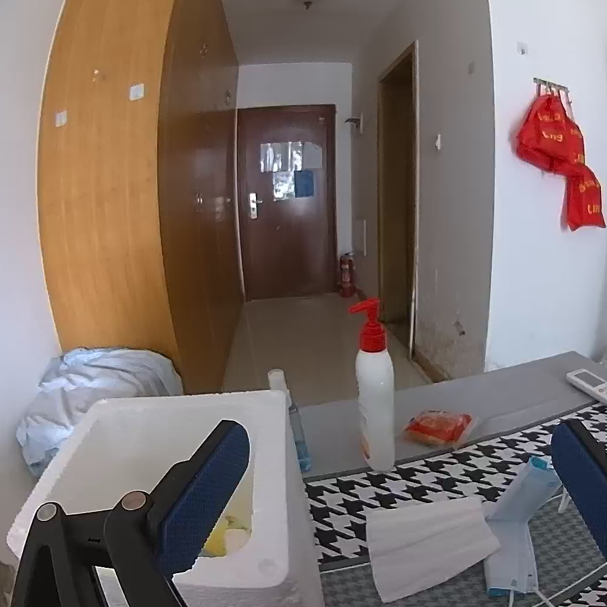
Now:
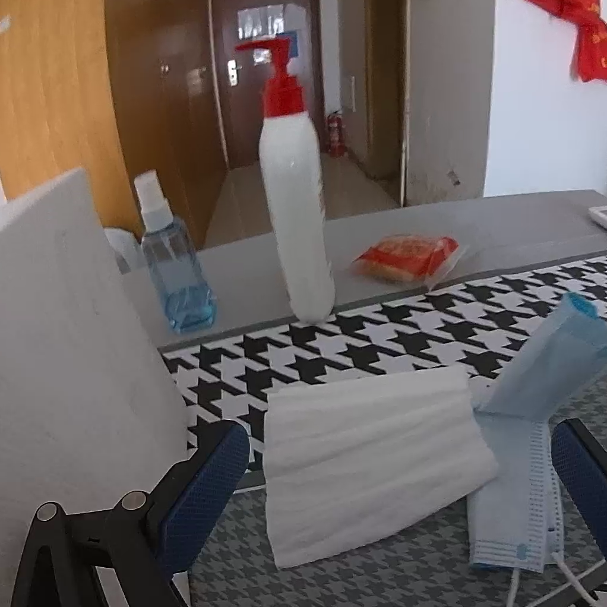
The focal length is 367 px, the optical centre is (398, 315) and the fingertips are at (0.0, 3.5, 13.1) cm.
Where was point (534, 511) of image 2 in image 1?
[520, 566]
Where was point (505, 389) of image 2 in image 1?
[502, 507]
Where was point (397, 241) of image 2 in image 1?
[432, 417]
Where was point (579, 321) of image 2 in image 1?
[536, 471]
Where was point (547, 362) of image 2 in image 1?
[523, 492]
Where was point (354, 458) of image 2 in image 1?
[423, 545]
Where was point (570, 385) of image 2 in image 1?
[536, 502]
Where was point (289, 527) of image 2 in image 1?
[390, 580]
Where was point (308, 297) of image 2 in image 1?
[382, 457]
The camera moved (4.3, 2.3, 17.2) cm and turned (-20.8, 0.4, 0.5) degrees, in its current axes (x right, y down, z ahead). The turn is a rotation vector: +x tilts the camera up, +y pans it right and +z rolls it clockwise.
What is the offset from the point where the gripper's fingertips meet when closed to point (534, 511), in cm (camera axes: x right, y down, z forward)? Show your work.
In image 1: (520, 566)
Lens distortion: too large to triangulate
Depth by eye ≈ 14.7 cm
Right of the camera ≈ 6.4 cm
Down from the camera ≈ 9.3 cm
From the fingertips = (right, down, depth) - fingertips = (6.4, 9.3, 14.7) - (0.0, 3.5, 13.1) = (6.4, 5.8, 1.6) cm
If I closed now, would that point be between the fingertips? no
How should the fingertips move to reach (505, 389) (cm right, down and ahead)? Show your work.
In image 1: (502, 507)
Lens distortion: too large to triangulate
Depth by eye ≈ 17.6 cm
Right of the camera ≈ 5.4 cm
Down from the camera ≈ 3.7 cm
From the fingertips = (right, down, depth) - fingertips = (5.4, 3.7, 17.6) - (0.0, 3.5, 13.1) = (5.4, 0.2, 4.5) cm
If I closed now, would that point be between the fingertips? no
